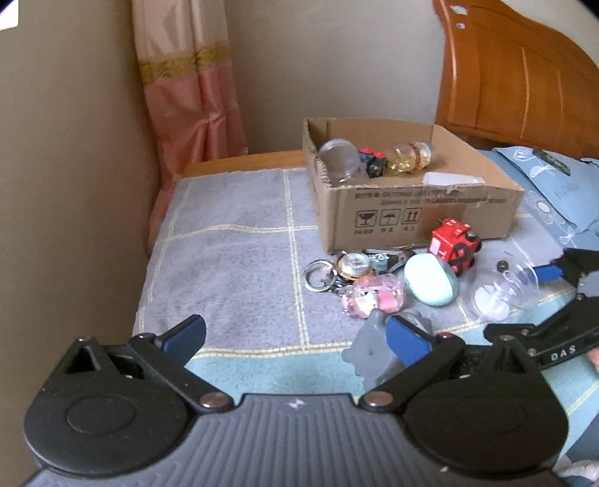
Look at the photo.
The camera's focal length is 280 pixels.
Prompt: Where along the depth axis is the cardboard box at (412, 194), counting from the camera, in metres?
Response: approx. 0.239 m

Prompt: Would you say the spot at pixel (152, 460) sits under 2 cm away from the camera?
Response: no

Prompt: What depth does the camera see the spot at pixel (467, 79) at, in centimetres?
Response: approx. 63.8 cm

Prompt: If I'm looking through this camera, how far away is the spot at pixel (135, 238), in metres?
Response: approx. 0.572 m

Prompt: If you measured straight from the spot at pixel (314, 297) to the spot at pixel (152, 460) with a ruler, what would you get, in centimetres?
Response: approx. 21.3 cm

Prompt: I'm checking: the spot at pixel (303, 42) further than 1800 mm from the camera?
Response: no

